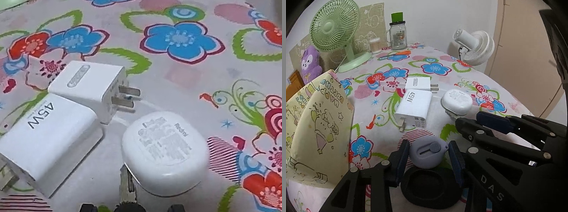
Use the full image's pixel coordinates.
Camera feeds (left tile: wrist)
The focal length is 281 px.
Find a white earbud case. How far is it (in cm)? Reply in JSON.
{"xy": [164, 152], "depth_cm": 15.0}
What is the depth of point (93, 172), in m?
0.172
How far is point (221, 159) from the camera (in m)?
0.165
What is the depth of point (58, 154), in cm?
15.4
